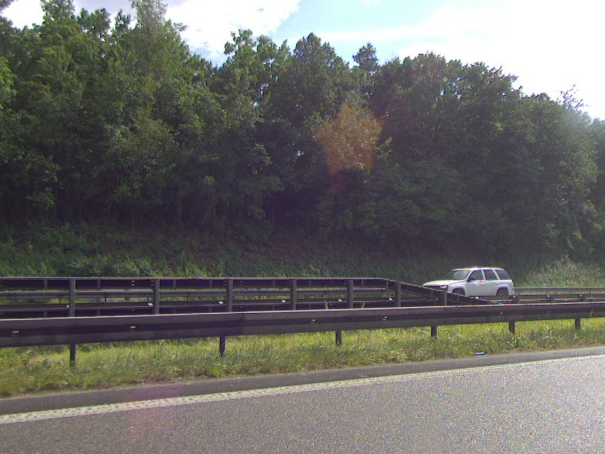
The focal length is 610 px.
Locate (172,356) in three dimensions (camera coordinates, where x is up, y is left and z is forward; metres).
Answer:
(-1.56, 1.64, 7.47)

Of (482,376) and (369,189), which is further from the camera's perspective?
(369,189)

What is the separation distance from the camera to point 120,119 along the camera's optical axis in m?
37.1

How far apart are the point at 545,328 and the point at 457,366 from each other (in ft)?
12.4

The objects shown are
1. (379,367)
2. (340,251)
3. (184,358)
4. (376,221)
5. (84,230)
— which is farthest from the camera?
(376,221)

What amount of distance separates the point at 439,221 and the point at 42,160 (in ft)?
96.3

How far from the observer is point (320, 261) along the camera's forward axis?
39172 mm

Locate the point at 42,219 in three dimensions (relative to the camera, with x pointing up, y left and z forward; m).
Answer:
(0.42, 14.91, 34.07)

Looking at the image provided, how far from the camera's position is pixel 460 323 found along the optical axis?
1199 centimetres

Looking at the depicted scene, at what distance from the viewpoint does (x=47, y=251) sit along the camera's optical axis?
30431 mm

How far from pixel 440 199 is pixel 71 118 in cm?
2755

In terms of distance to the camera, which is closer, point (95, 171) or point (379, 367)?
point (379, 367)

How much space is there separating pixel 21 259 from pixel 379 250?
80.2ft

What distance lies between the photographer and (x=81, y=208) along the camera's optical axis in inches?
1426

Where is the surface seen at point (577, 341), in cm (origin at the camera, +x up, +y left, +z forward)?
(-196, -485, 1086)

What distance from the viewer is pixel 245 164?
4537 centimetres

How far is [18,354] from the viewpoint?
7.32 meters

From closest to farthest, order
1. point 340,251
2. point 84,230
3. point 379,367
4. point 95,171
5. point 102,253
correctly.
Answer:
point 379,367, point 102,253, point 84,230, point 95,171, point 340,251

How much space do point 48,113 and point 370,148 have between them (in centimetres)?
2168

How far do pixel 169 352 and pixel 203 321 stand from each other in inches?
23.1

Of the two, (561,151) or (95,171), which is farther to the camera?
(561,151)

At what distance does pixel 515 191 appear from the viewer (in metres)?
51.2

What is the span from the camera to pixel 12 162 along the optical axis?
104 feet
